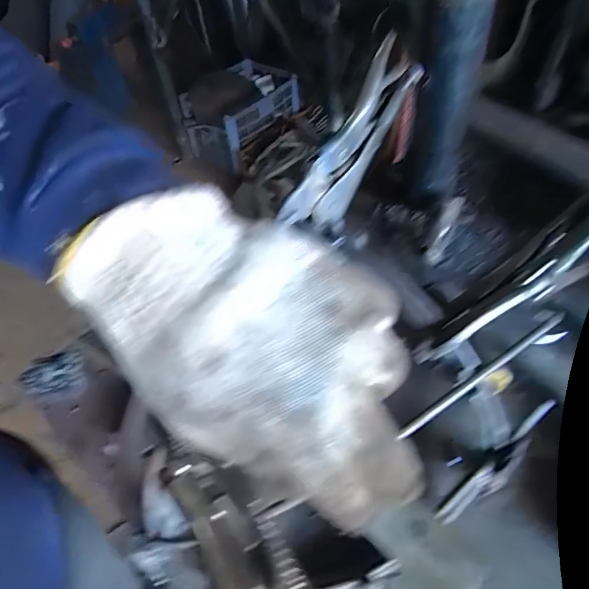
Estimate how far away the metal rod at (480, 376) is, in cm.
24.3
